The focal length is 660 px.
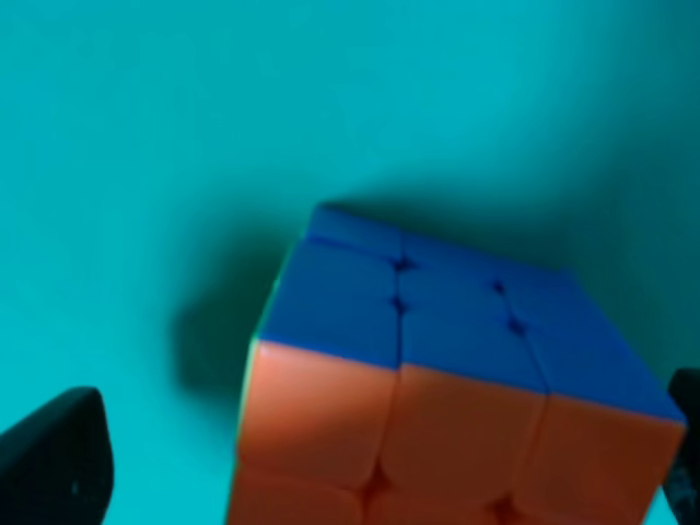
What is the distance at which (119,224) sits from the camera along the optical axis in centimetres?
13.9

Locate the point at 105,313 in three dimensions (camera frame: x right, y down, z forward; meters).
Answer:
(-0.055, 0.010, 0.146)

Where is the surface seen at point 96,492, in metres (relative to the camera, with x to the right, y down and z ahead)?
(-0.036, 0.032, 0.094)

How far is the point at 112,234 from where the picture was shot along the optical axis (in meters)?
0.139

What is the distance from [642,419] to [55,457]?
78 millimetres

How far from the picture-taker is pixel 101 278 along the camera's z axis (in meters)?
0.143

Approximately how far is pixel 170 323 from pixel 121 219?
2.5cm

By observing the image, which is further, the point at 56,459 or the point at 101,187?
the point at 101,187

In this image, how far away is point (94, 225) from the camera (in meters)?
0.139

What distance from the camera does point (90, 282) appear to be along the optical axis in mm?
143

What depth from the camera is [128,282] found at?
0.143 m

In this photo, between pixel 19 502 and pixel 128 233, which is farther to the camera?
pixel 128 233

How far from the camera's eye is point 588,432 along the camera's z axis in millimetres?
84

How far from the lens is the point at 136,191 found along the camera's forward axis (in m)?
0.136

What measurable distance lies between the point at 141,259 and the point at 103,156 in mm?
22

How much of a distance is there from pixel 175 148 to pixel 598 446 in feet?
0.310

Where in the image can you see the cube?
(438, 383)

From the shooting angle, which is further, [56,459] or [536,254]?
[536,254]
